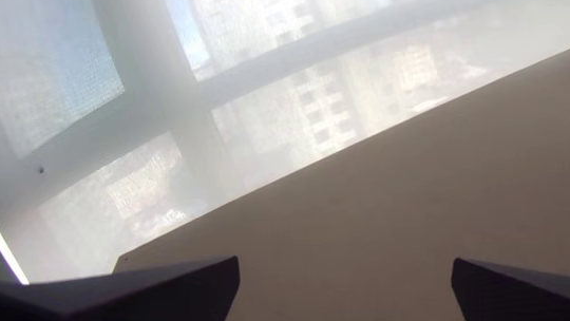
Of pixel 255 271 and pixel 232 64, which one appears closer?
pixel 255 271

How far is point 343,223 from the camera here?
342 millimetres

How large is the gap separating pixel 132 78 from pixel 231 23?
0.21 m

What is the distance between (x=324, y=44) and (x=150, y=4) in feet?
1.12

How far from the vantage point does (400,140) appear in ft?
1.53

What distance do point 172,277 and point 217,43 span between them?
0.62m

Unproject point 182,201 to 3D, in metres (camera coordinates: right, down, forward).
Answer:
(-0.206, 0.078, 0.701)

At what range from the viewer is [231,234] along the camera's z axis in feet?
1.36

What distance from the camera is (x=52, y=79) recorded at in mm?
601

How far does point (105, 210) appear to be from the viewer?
681mm

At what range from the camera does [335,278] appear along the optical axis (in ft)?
0.90

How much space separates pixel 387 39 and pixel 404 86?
0.10 m

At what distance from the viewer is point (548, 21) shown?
71.9 centimetres

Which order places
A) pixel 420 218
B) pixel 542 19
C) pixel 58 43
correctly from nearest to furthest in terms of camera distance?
pixel 420 218, pixel 58 43, pixel 542 19

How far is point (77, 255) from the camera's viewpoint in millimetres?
694

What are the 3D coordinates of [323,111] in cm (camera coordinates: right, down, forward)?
(7.3, -9.5, 70.0)

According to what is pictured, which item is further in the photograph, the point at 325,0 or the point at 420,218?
the point at 325,0

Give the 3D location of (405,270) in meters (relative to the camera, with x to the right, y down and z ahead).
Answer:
(0.087, 0.082, 0.249)

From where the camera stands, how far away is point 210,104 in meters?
0.66

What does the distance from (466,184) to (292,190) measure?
0.21 m

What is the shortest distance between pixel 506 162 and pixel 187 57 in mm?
546

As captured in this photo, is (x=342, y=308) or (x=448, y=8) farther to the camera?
(x=448, y=8)

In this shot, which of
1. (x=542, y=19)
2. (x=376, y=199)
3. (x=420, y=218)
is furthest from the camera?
(x=542, y=19)
